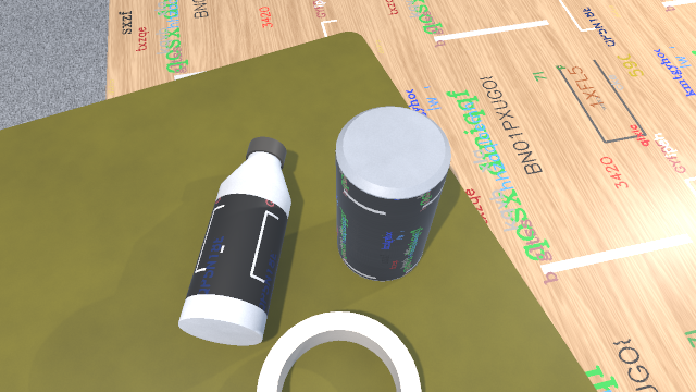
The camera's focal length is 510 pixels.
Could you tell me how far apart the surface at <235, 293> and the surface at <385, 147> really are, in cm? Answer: 12.8 centimetres
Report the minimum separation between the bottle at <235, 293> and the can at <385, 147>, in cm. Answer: 3.6 centimetres
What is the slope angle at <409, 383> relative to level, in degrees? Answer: 0°
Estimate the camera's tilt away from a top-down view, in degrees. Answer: 32°
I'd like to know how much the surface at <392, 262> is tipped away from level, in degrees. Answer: 90°
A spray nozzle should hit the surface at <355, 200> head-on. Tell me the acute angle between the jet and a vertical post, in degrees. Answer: 90°
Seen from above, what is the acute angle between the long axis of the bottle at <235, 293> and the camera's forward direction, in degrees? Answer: 6°
